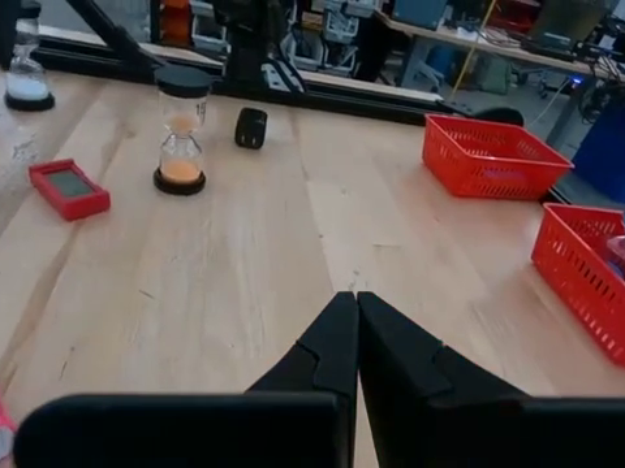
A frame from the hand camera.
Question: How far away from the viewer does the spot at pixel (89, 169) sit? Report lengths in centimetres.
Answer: 37.6 cm

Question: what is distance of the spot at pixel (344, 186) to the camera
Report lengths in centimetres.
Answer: 44.9 cm

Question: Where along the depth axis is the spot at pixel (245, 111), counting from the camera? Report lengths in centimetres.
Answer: 46.6 cm

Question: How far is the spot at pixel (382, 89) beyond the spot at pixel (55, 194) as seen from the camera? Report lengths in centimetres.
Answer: 39.4 cm

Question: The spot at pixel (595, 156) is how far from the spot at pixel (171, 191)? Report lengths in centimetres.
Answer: 313.5 cm

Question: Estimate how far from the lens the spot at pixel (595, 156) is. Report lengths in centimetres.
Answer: 274.5 cm

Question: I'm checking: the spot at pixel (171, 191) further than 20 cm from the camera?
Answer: Yes

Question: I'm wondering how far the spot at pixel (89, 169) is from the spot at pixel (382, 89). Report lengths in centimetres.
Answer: 49.8 cm

